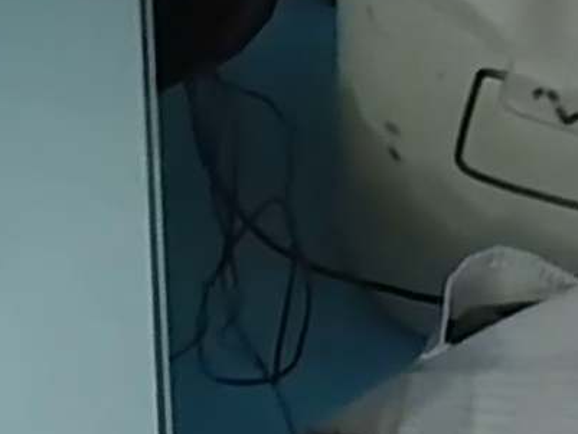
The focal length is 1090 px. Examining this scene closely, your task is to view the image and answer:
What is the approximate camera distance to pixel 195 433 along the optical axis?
3.484 ft

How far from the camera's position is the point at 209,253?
3.112ft

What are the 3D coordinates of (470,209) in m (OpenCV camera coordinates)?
(0.146, -0.006, 0.916)

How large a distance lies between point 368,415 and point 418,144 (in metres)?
0.433

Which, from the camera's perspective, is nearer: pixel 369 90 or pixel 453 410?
pixel 453 410

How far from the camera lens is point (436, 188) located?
36.26 inches

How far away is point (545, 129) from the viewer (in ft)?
2.595

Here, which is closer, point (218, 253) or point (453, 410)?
point (453, 410)

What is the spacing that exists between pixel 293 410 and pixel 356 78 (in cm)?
30.8

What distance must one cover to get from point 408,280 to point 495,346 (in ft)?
1.830

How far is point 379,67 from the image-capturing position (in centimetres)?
88.9

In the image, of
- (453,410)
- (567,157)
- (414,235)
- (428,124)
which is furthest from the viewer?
(414,235)

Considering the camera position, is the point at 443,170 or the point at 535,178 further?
the point at 443,170

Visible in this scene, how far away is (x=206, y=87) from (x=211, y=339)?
251 mm

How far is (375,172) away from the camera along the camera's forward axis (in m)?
0.970

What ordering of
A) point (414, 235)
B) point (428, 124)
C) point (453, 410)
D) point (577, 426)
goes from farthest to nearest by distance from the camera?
point (414, 235) → point (428, 124) → point (453, 410) → point (577, 426)

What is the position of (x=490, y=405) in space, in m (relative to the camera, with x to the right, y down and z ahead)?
(0.074, 0.070, 0.422)

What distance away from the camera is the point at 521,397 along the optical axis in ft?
1.330

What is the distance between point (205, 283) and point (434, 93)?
267mm

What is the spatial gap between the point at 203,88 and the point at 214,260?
179mm

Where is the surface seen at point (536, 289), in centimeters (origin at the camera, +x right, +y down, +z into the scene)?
(12.4, 3.6, 57.4)

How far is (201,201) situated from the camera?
3.017 ft

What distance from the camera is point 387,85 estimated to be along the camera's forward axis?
89.3 cm
